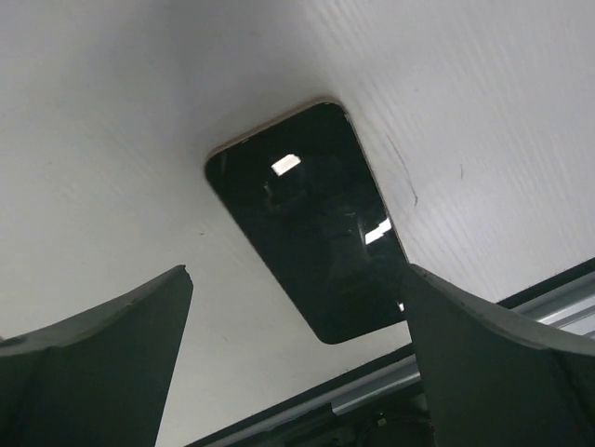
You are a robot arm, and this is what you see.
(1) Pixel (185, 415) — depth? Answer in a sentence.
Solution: The depth is 306 millimetres.
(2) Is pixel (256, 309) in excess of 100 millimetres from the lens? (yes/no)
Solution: yes
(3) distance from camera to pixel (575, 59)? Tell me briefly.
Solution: Close to 166 millimetres.
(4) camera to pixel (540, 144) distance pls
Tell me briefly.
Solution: About 188 millimetres.
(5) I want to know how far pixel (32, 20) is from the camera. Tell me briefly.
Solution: About 147 millimetres.
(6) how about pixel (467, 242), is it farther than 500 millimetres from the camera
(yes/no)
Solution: no
